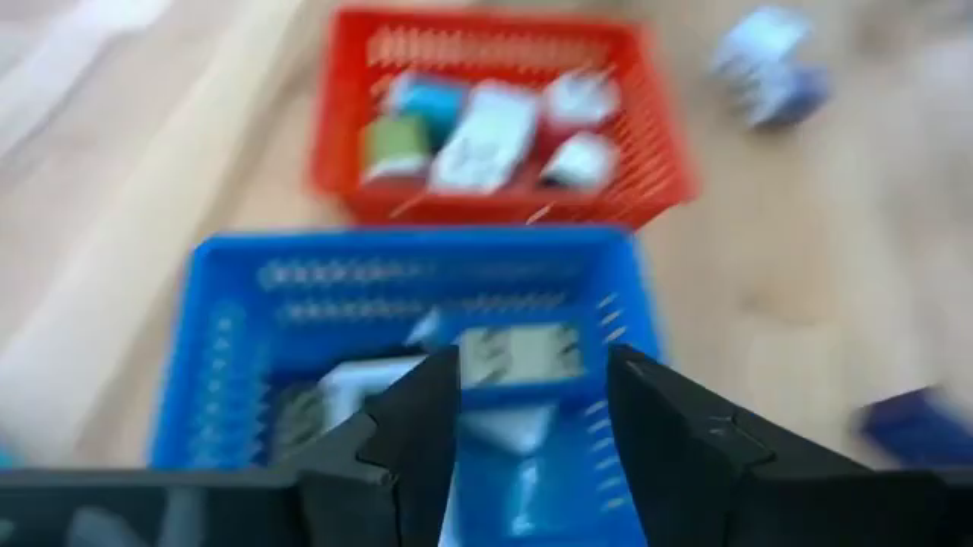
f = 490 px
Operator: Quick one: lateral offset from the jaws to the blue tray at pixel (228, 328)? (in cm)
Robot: Around 10.0 centimeters to the left.
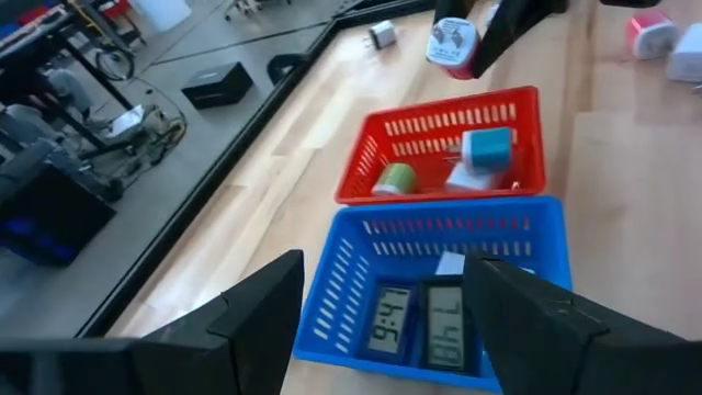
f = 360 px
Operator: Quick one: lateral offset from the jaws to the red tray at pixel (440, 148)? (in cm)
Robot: Around 7.2 centimeters to the right.
